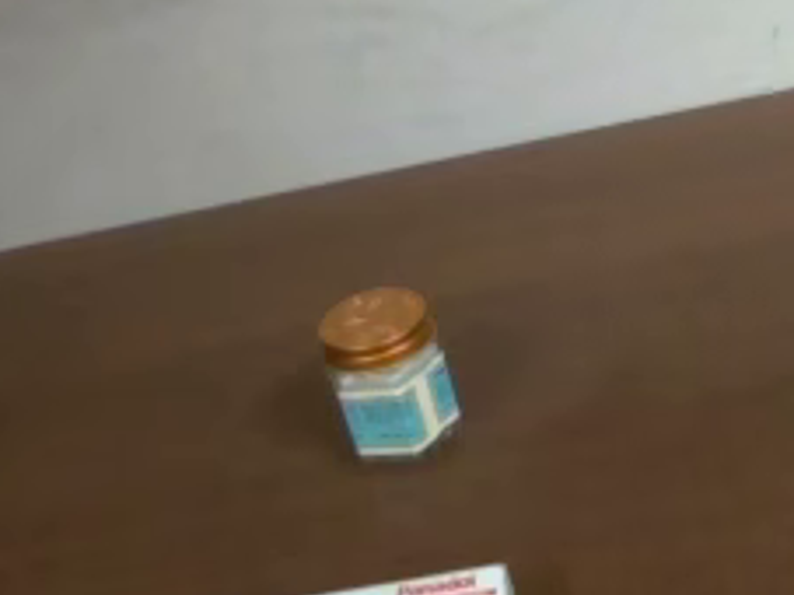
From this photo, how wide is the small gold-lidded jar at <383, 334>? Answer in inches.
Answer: 1.5
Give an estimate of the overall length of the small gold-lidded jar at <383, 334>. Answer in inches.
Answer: 2.4
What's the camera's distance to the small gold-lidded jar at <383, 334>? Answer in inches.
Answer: 15.4
